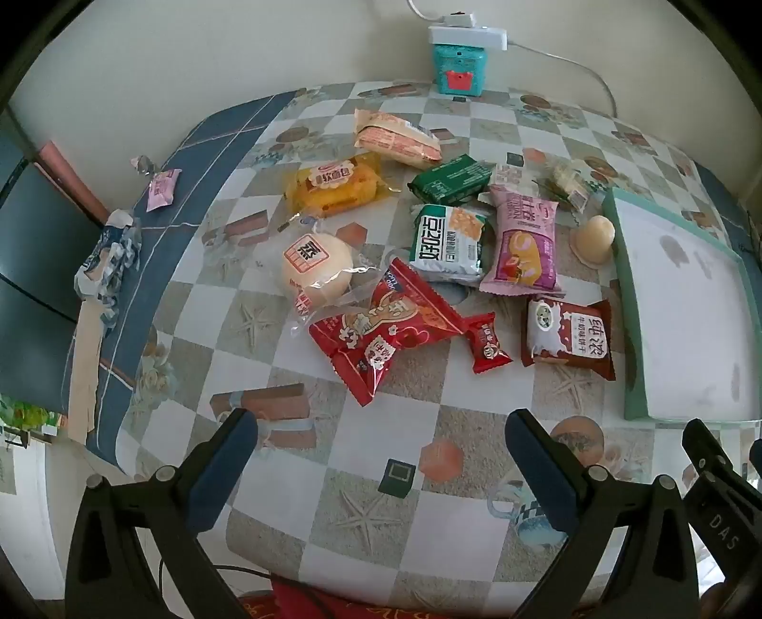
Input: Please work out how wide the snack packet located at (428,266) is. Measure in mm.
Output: My estimate is 54 mm.
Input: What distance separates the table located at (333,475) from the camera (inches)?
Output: Somewhere near 7.5 in.
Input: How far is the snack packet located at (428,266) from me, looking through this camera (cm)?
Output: Maybe 21.5 cm.
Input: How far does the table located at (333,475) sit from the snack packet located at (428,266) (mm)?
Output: Roughly 169 mm.
